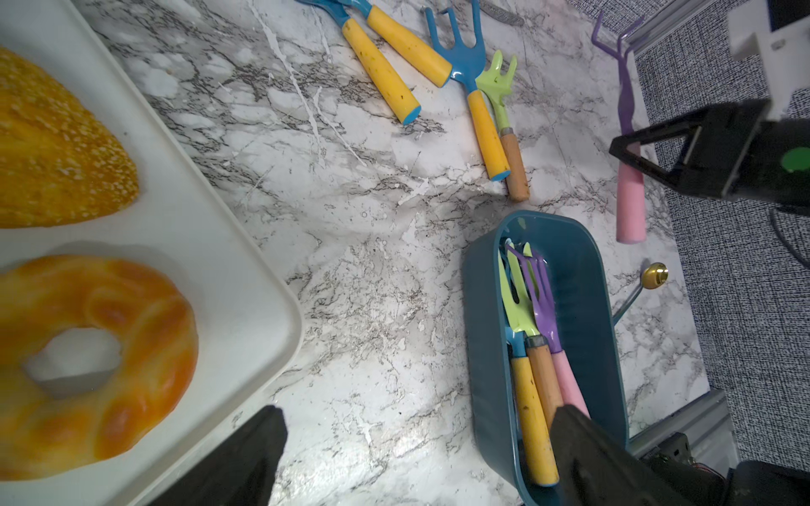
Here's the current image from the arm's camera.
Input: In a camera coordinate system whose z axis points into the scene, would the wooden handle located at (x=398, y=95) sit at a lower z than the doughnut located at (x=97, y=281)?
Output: No.
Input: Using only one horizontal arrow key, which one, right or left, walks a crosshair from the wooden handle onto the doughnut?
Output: Left.
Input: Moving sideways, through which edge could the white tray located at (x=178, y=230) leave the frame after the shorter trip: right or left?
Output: Left.
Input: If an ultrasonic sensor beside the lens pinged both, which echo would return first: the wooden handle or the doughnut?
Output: The doughnut.
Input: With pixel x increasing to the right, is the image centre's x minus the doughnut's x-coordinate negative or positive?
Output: Positive.
